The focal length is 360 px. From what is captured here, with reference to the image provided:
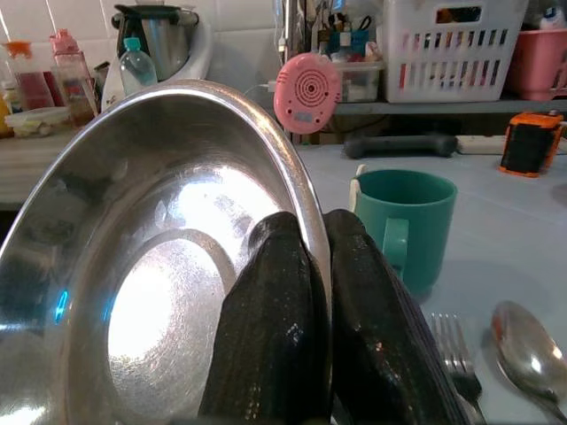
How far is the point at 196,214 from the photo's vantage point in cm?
15.1

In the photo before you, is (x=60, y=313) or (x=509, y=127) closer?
(x=60, y=313)

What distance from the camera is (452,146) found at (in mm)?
630

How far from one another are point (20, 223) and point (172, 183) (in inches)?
2.71

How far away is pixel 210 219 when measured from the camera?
14.5cm

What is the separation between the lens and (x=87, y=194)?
0.537ft

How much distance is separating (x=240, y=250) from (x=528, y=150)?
1.849 feet

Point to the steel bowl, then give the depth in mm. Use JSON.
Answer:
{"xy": [133, 265], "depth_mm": 164}

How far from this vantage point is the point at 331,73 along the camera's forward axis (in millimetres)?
680

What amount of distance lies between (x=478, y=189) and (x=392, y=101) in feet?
0.925

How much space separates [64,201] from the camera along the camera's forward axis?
0.162 meters

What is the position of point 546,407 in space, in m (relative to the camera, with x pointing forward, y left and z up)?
(0.206, -0.155, -0.116)

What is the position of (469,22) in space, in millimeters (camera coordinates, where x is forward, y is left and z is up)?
(616, -333, 326)

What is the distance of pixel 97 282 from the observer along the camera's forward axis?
0.168 metres

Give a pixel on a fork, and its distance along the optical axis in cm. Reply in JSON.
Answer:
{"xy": [458, 359], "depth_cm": 23.5}

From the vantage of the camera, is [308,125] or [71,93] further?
[71,93]

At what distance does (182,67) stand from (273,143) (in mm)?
912

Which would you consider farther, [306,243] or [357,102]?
[357,102]

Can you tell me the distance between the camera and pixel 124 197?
0.168 metres
